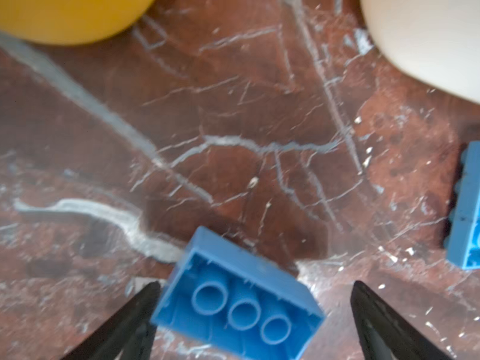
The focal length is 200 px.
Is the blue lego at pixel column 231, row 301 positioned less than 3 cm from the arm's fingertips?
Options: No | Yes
Yes
